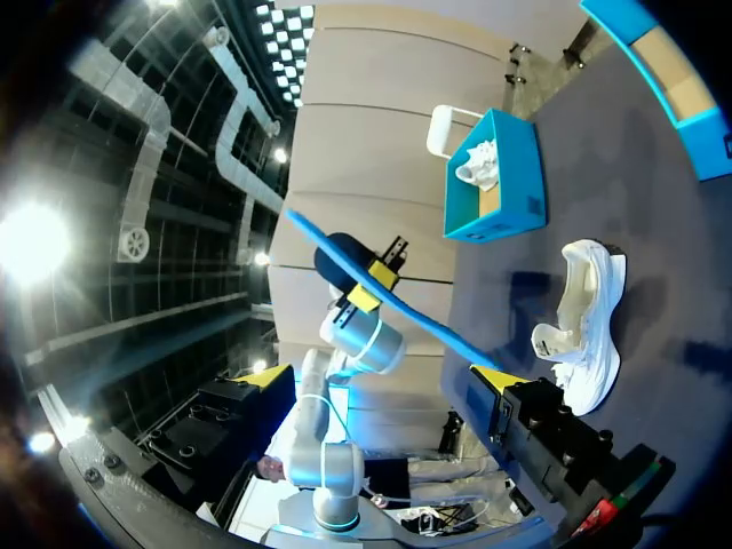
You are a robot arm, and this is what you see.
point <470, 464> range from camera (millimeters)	1202
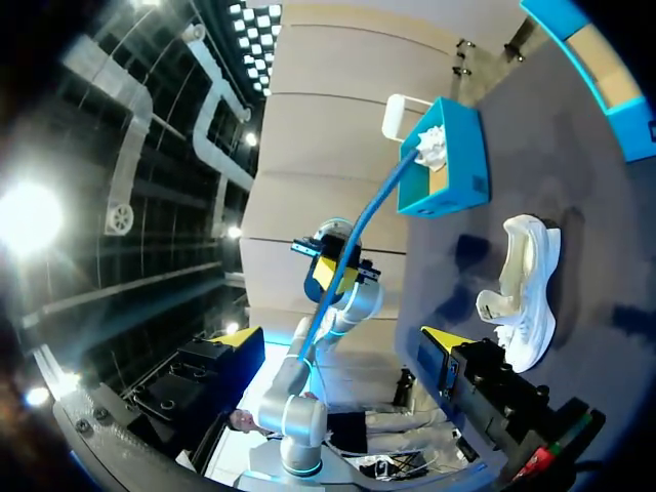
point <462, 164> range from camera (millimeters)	451
